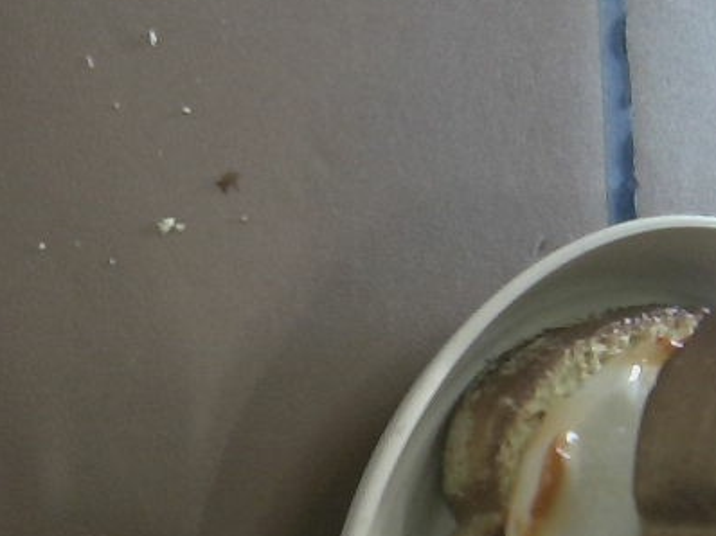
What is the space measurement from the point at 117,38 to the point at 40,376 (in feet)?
0.225

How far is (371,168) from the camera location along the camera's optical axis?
0.191 m

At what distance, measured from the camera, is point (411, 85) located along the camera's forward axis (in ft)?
0.652

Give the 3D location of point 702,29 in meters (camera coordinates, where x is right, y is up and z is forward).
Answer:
(0.099, 0.069, 0.252)

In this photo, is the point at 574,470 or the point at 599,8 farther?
the point at 599,8

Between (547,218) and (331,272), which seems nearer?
(331,272)

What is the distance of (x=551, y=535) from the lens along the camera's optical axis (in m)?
0.154

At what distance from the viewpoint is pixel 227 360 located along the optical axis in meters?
0.169

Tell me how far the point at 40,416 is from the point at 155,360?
2.4 centimetres

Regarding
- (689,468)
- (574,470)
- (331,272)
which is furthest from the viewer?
(331,272)

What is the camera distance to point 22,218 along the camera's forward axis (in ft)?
0.497

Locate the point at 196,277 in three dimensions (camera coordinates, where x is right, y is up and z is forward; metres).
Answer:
(-0.033, -0.002, 0.167)

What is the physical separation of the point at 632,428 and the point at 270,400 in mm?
70

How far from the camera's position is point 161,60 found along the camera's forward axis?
0.169 m

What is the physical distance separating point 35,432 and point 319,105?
0.300 feet

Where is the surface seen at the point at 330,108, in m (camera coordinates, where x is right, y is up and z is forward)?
(-0.006, 0.035, 0.187)

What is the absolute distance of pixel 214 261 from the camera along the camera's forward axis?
6.68 inches

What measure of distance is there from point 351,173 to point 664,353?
2.96 inches

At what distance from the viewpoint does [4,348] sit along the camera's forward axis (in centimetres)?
14.7

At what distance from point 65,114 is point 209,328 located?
0.166 feet

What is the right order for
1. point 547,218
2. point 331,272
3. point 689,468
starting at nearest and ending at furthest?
point 689,468 < point 331,272 < point 547,218

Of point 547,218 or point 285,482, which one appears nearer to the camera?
point 285,482

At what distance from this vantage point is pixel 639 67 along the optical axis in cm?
23.7
